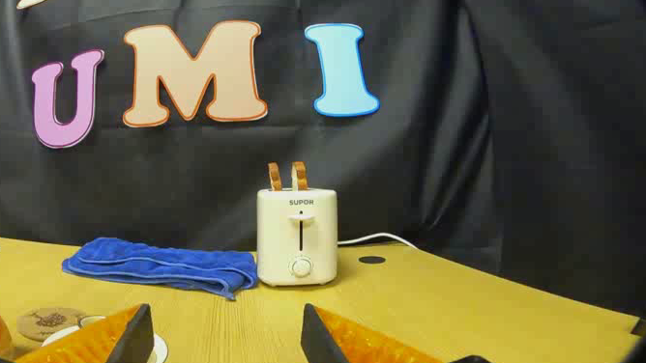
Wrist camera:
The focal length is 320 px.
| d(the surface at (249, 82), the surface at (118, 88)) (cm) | 37.8 |
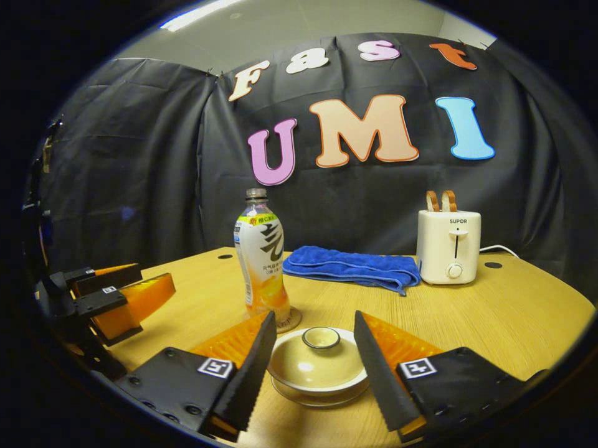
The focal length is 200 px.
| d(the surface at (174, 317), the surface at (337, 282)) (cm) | 34.8 |
